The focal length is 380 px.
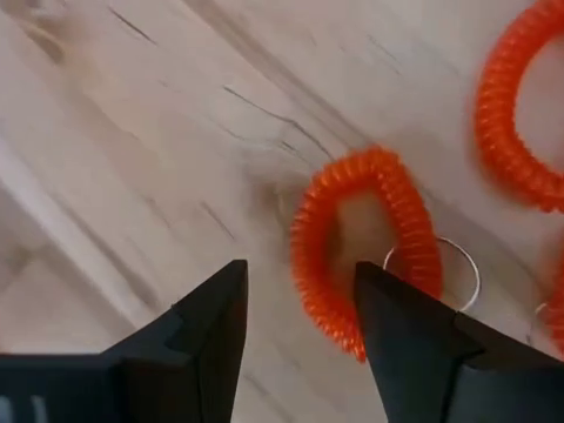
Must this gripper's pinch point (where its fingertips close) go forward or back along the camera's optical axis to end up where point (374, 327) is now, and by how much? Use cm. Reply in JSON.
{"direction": "back", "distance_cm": 1.7}

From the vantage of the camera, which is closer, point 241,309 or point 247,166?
point 241,309

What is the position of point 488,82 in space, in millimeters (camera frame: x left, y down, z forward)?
(-56, -35, 105)

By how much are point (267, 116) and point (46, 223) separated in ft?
0.280

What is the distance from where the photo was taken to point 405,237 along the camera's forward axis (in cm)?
10.6

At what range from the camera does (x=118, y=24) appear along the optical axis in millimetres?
127

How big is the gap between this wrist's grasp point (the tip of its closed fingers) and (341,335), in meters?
0.018

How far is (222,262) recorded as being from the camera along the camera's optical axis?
12.0 centimetres

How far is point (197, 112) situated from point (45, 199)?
6.3 centimetres

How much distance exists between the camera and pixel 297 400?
0.382 ft

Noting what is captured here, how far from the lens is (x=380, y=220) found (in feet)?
0.369

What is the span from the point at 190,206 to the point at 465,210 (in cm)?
8.3

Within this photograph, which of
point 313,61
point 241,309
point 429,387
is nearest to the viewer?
point 429,387

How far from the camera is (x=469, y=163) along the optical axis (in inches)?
4.30

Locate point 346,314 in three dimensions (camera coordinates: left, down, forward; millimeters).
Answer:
(-18, 29, 109)

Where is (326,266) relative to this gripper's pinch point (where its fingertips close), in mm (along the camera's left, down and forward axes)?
(-5, -4, 5)

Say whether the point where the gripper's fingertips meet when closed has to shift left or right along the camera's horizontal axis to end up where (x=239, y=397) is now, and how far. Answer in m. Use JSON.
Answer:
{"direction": "left", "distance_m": 0.021}

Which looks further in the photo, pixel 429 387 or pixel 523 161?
pixel 523 161

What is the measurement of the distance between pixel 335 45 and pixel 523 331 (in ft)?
0.325

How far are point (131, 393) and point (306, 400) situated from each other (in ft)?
0.307

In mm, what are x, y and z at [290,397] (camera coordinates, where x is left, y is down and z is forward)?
(-3, 58, 117)

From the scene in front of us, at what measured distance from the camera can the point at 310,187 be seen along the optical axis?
113 mm

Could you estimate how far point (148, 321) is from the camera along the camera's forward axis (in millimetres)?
124

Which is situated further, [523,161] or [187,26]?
[187,26]

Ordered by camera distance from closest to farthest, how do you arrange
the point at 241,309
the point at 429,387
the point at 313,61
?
the point at 429,387
the point at 241,309
the point at 313,61

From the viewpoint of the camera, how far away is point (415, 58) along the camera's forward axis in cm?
11.2

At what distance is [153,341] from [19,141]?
11.2 cm
